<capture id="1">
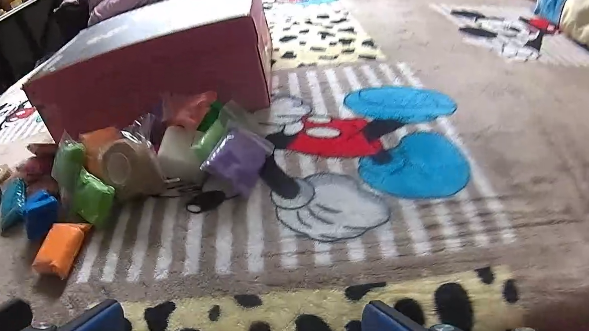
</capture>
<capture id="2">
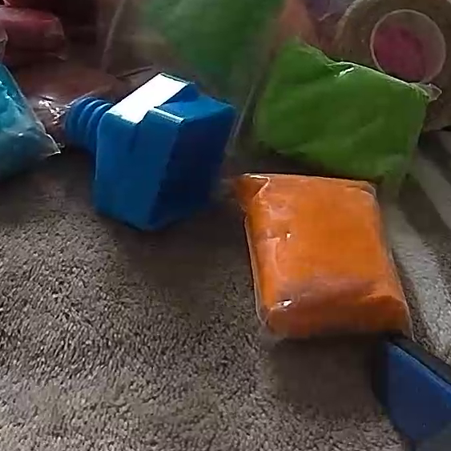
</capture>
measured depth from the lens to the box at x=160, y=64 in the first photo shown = 35.8 centimetres
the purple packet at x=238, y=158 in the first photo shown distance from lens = 30.4 centimetres
